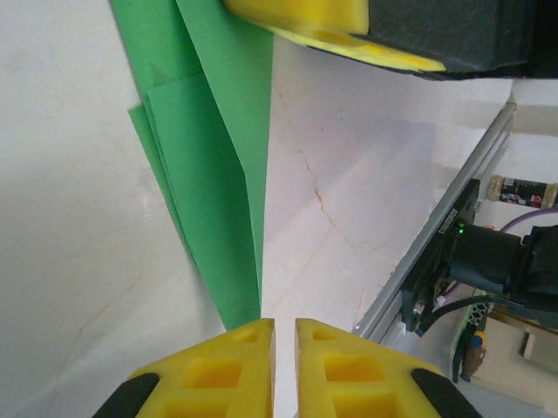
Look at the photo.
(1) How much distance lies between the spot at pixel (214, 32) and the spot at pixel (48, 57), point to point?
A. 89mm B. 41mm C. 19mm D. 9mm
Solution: B.
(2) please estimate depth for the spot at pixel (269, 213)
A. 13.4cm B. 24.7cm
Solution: A.
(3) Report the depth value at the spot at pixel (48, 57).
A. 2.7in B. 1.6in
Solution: A.
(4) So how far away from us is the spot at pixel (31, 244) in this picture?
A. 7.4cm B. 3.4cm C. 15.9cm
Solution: A.
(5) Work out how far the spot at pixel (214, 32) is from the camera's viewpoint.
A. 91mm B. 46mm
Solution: A.
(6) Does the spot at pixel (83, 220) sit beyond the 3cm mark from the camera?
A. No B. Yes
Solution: B.
